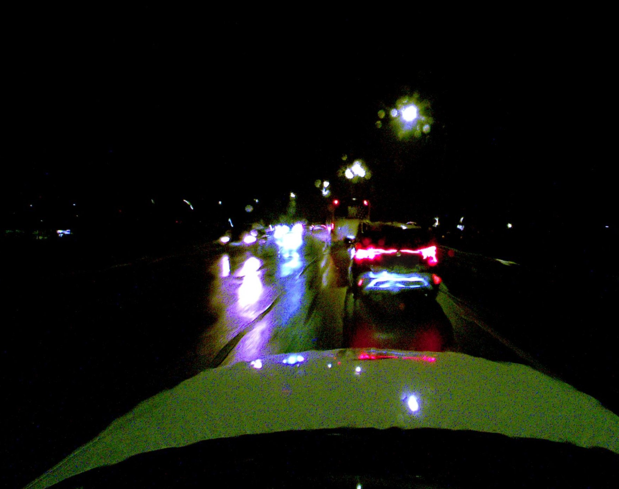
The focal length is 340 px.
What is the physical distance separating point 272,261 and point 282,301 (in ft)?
22.9

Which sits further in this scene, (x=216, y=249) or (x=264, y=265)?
(x=216, y=249)

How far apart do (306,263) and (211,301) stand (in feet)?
20.6

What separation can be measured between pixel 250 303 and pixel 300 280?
2600mm

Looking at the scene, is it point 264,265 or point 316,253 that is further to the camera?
point 316,253

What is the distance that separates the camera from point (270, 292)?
7.74 m

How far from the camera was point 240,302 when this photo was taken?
22.7ft

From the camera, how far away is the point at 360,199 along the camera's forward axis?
68.0 ft

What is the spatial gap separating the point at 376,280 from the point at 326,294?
2.00 meters

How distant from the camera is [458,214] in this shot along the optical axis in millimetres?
22944

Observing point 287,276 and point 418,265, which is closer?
point 418,265

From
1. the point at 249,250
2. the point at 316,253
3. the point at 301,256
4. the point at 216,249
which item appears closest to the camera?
the point at 301,256

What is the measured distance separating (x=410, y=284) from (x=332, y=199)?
51.6ft

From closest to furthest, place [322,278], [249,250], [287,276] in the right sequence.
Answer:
[322,278] → [287,276] → [249,250]

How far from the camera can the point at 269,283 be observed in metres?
8.98

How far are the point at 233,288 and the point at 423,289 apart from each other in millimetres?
4558

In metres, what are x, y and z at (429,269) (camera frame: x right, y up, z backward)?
(2.08, -0.44, -5.70)

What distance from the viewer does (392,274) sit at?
5696 millimetres

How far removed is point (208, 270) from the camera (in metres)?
11.6

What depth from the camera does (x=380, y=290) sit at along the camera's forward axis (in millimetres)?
5656

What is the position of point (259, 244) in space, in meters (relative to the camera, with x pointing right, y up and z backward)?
(-2.69, 0.01, -19.64)

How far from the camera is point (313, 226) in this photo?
5525 cm

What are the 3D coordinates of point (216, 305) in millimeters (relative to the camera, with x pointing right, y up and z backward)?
(-1680, -1107, -6694)
